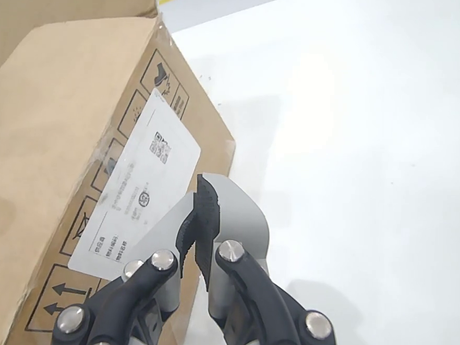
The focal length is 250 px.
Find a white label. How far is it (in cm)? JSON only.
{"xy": [152, 173], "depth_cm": 17.5}
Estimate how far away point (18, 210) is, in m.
0.132
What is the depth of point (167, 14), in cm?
205.1
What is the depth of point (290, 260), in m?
0.213
